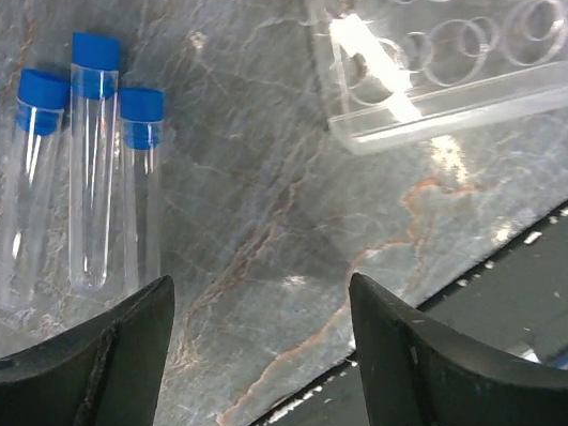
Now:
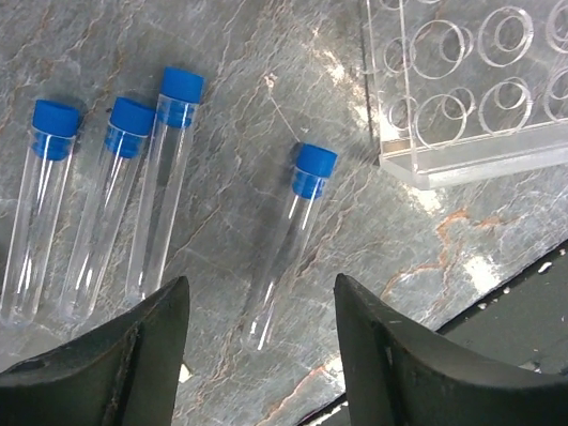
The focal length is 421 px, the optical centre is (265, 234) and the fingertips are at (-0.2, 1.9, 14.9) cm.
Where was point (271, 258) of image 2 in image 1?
[220, 237]
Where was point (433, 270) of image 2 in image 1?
[403, 244]
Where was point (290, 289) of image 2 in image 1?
[245, 270]
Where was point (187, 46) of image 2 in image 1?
[101, 7]
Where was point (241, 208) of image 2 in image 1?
[181, 185]
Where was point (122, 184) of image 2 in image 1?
[44, 165]
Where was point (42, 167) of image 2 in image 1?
out of view
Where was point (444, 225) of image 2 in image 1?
[412, 194]
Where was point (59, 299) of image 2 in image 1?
[3, 287]
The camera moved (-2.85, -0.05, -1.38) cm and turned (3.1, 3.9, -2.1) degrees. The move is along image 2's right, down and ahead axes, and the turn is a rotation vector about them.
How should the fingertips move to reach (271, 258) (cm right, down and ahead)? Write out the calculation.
Match in image 1: (220, 237)
Lens distortion: small
Without the rotation = (220, 237) rotated by (-3.1, -3.9, 2.1) degrees = (190, 258)
Parallax in x = 190 − 271 = -81 px
Pixels from centre = 190 − 265 = -75 px
Depth = (focal length × move right − pixels from centre × move ahead) / parallax = (421 × (-2.85) − (-75) × (-1.38)) / (-81) = (-1199.85 − 103.5) / (-81) = -1303.35 / (-81) = 16.1 cm
Right of the camera = (x − centre x) × depth / focal length = (271 − 265) × 16.1 / 421 = 0.2 cm
Down from the camera = (y − centre y) × depth / focal length = (258 − 234) × 16.1 / 421 = 0.9 cm
From the fingertips = (right, down, depth) − fingertips = (0.2, 0.9, 16.1) − (-0.2, 1.9, 14.9) = (0.4, -1.0, 1.2) cm
If I closed now, would that point be between the fingertips? maybe
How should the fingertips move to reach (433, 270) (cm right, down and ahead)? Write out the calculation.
Match in image 1: (403, 244)
Lens distortion: small
Without the rotation = (403, 244) rotated by (-3.1, -3.9, 2.1) degrees = (371, 271)
Parallax in x = 371 − 433 = -62 px
Pixels from centre = 371 − 265 = 106 px
Depth = (focal length × move right − pixels from centre × move ahead) / parallax = (421 × (-2.85) − 106 × (-1.38)) / (-62) = (-1199.85 − (-146.28)) / (-62) = -1053.57 / (-62) = 17.0 cm
Right of the camera = (x − centre x) × depth / focal length = (433 − 265) × 17.0 / 421 = 6.8 cm
Down from the camera = (y − centre y) × depth / focal length = (270 − 234) × 17.0 / 421 = 1.5 cm
From the fingertips = (right, down, depth) − fingertips = (6.8, 1.5, 17.0) − (-0.2, 1.9, 14.9) = (7.0, -0.4, 2.1) cm
If I closed now, would that point be between the fingertips? no
